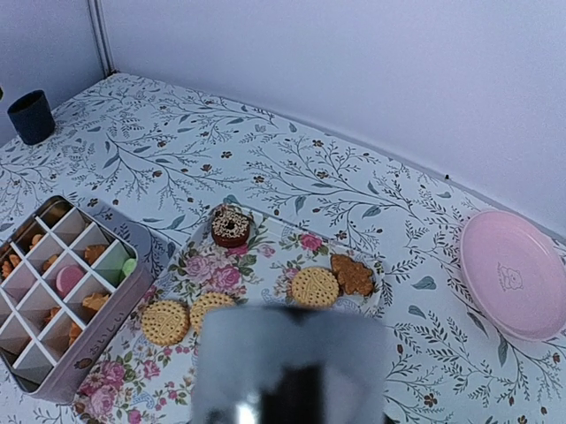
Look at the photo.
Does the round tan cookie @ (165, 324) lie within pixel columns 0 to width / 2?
Yes

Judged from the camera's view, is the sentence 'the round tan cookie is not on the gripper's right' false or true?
True

